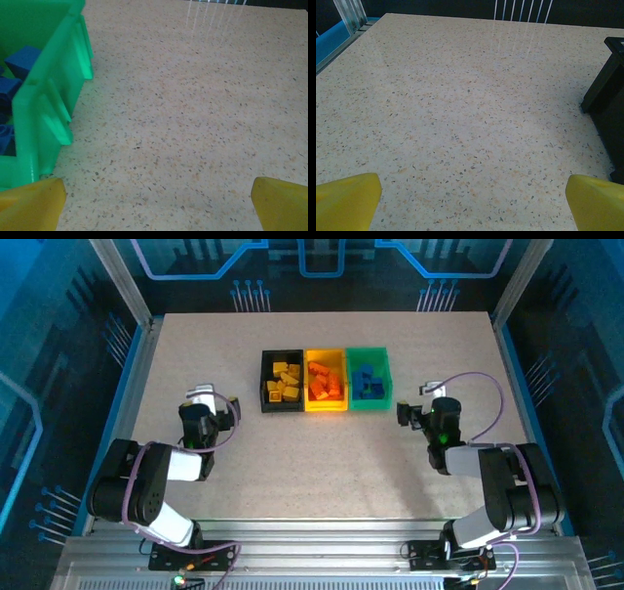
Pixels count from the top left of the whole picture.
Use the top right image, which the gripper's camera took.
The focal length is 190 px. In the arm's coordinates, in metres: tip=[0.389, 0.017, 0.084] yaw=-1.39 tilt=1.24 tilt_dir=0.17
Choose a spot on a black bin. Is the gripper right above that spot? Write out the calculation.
Black bin: pixel (609, 96)
Where the gripper would land: (468, 223)
Offset right in the picture ≈ 0.141 m
Offset up in the picture ≈ 0.107 m
Picture right, in the arm's axes = (cos(yaw), sin(yaw)) = (cos(-1.39), sin(-1.39)) = (0.180, -0.984)
Picture up, in the arm's axes = (-sin(yaw), cos(yaw)) = (0.984, 0.180)
Move = offset right × picture right + offset up × picture up = 0.141 × (0.180, -0.984) + 0.107 × (0.984, 0.180) = (0.131, -0.119) m
Target = tip + move = (0.389, 0.017) + (0.131, -0.119) = (0.520, -0.102) m
Distance to move = √(0.131² + (-0.119)²) = 0.177 m
Lined up (within 0.02 m)? 0.177 ≥ 0.02, so no
